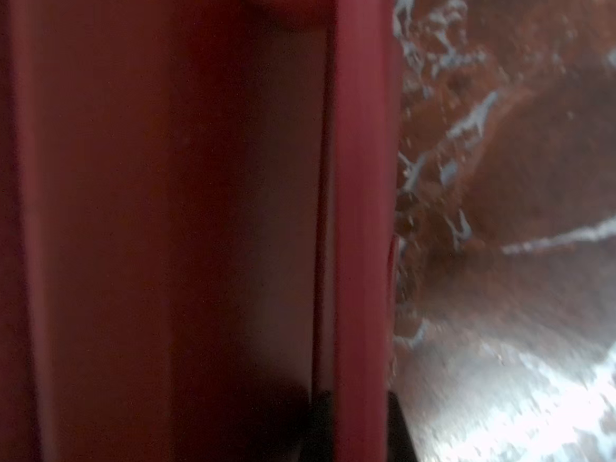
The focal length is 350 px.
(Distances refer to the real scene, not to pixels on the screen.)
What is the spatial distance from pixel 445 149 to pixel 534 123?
3.0 cm

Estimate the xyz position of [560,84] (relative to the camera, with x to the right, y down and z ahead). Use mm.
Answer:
(81, -44, 102)

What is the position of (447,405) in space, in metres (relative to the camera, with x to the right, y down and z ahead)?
(0.056, 0.064, 0.139)

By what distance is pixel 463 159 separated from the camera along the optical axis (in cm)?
12.2

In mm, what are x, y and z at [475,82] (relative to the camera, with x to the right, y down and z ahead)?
(59, -49, 115)

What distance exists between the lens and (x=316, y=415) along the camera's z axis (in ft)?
0.279

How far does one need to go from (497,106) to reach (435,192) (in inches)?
1.38

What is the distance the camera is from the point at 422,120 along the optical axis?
12.7 centimetres

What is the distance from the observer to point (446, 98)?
121mm

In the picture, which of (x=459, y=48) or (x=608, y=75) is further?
(x=459, y=48)

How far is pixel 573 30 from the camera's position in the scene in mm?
98

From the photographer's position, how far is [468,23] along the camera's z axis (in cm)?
11.3

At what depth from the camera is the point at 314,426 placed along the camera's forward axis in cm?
8.1

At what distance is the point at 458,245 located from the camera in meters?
0.127

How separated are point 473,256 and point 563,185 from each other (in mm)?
37

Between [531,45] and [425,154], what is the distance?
4.8cm

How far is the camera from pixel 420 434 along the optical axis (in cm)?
14.8

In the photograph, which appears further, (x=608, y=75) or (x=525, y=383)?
(x=525, y=383)

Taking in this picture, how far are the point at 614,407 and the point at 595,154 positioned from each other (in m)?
0.078

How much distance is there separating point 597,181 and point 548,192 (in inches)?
0.55

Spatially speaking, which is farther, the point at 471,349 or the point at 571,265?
the point at 471,349
